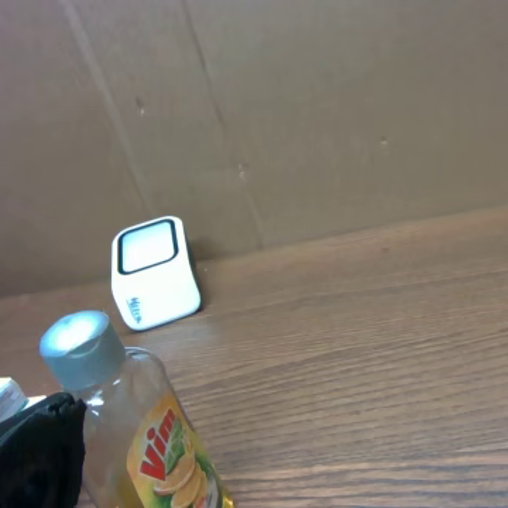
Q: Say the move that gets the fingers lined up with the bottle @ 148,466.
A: Left 8.6 centimeters, then down 11.5 centimeters
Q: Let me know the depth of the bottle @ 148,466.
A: 22.1 centimeters
